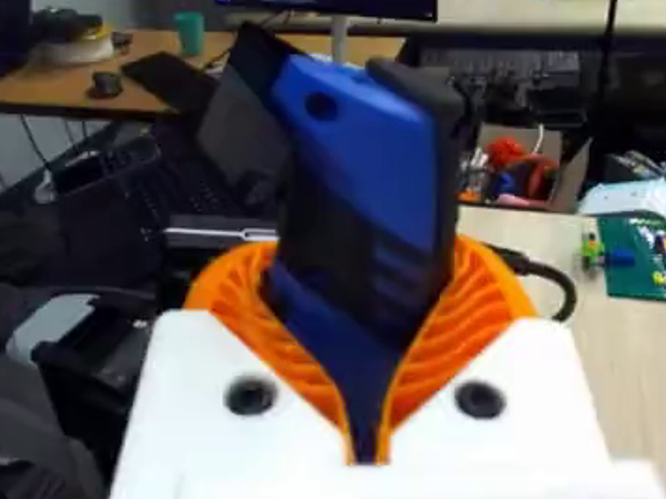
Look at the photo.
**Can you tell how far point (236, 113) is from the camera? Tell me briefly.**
From the viewpoint of this photo, point (236, 113) is 98.7 centimeters away.

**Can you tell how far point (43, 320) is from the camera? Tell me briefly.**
From the viewpoint of this photo, point (43, 320) is 40.7 centimeters away.

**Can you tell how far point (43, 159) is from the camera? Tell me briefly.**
From the viewpoint of this photo, point (43, 159) is 317.2 centimeters away.

